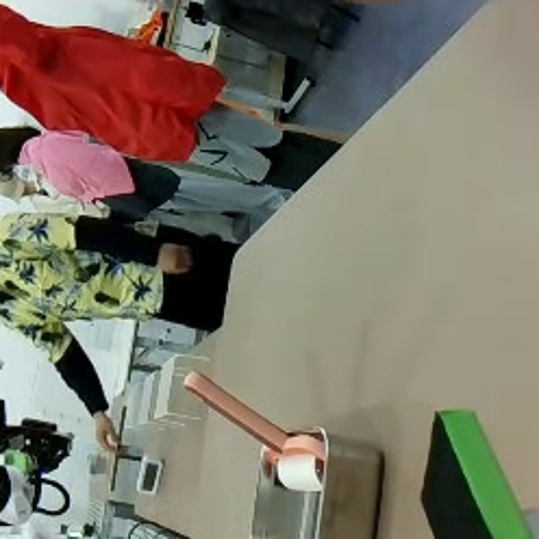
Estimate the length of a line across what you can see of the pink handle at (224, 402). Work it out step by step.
True size: about 11.2 cm
Opposite edges: (186, 376), (284, 444)
Size in the image = sqrt((284 - 186)^2 + (444 - 376)^2) = 119 px
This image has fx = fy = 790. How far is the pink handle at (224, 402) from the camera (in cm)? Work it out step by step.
Distance = focal length * true size / size in the image = 790 * 11.2 / 119 = 74.4 cm
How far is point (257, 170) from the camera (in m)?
2.557
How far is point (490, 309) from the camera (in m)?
0.534
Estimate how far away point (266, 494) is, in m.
0.762
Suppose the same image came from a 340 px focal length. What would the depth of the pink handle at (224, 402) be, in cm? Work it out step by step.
Distance = focal length * true size / size in the image = 340 * 11.2 / 119 = 32.0 cm
